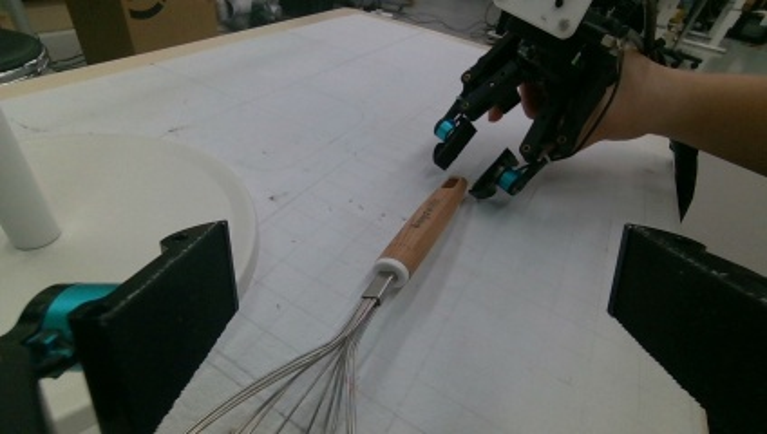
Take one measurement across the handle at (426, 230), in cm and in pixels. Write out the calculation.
True size ≈ 1.8 cm
Endpoints: (411, 219), (436, 237)
Apparent size = √((436 - 411)² + (237 - 219)²) = 31 px
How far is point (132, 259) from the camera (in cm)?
19.5
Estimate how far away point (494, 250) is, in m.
0.254
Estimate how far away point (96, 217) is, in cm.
21.2
